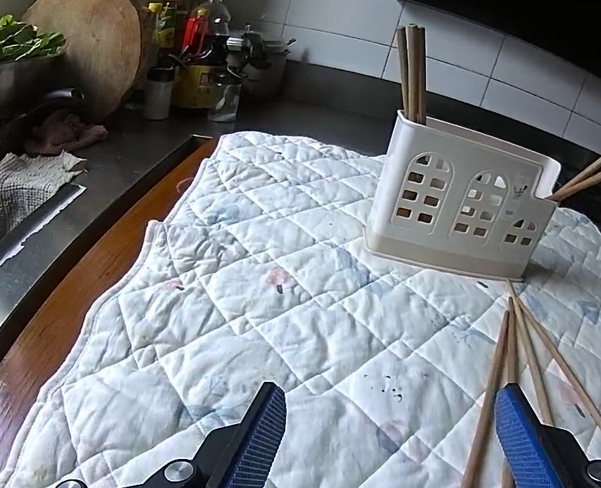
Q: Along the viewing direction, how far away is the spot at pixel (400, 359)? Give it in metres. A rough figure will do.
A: The spot at pixel (400, 359) has a depth from the camera of 0.29 metres.
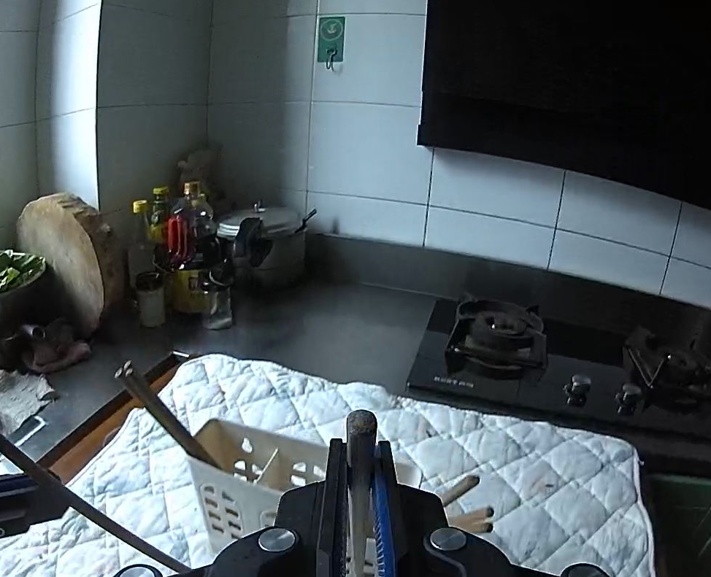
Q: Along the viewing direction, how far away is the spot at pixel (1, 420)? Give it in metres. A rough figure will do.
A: The spot at pixel (1, 420) has a depth from the camera of 0.56 metres.
